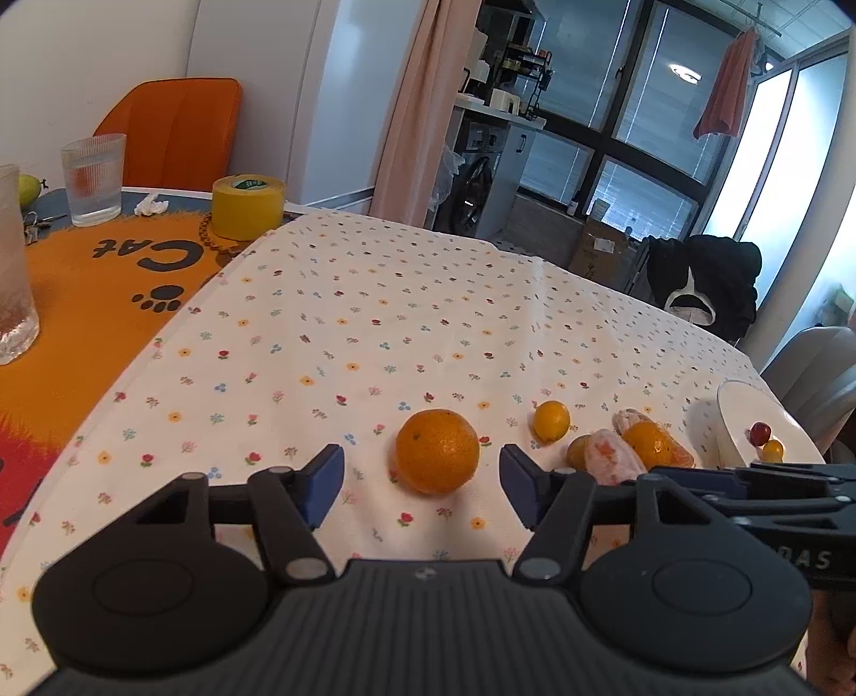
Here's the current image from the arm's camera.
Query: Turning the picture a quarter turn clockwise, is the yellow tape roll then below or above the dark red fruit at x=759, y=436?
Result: above
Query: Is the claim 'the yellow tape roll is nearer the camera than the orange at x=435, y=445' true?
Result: no
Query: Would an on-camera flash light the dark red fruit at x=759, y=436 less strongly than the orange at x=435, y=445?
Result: yes
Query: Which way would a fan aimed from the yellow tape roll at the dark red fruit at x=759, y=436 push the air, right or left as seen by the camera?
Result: right
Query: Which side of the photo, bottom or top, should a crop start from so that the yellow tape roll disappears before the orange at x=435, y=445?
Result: top
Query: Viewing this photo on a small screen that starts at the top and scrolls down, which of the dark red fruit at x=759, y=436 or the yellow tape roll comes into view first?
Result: the yellow tape roll
